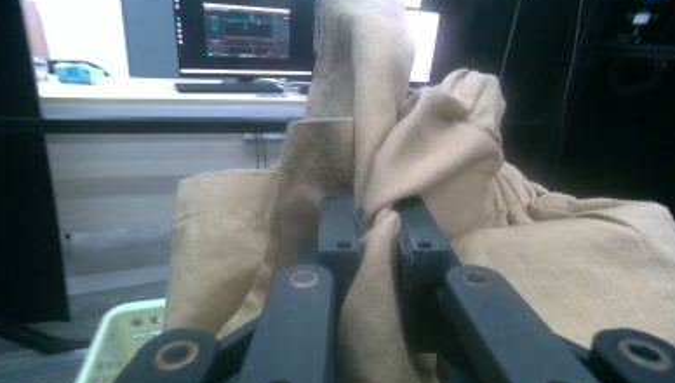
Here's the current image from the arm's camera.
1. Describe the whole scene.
Two dark gripper fingers hold a bunched-up piece of tan cloth in the foreground. Behind it is a white desk with a lit computer screen and a keyboard, and a pale green basket sits low on the left. The right side of the background is mostly dark.
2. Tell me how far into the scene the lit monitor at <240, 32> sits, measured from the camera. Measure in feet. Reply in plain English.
Depth: 5.1 feet.
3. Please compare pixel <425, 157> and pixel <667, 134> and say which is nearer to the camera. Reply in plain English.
Looks like pixel <425, 157>.
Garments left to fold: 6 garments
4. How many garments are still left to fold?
There are 6 garments left to fold.
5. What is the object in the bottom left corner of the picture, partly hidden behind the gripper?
A light green plastic basket
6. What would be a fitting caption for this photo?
A dark gripper pinches a piece of tan fabric in front of a desk with a computer screen.
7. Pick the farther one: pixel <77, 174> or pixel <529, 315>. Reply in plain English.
Pixel <77, 174> is the farther one.
